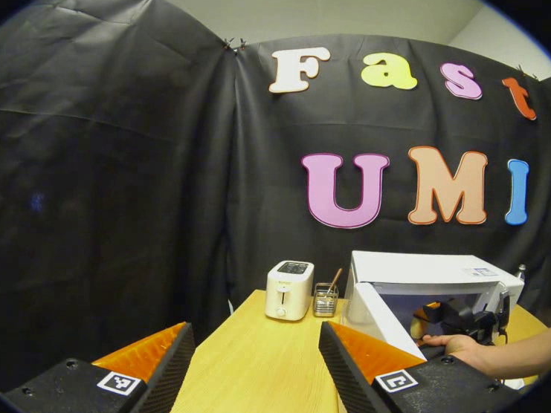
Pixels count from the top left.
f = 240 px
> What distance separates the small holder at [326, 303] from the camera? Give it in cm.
The depth is 65.5 centimetres.
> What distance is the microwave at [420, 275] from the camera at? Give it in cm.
Approximately 39.6 centimetres.
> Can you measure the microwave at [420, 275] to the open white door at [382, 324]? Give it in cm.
Roughly 22.4 centimetres in a straight line.
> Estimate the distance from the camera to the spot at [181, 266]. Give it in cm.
It's 67.5 centimetres away.
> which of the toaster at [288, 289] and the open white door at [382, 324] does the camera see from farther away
The toaster lies farther out.
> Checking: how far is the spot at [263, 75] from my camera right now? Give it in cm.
Roughly 90.3 centimetres from the viewpoint.
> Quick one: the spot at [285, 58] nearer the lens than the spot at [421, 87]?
nope
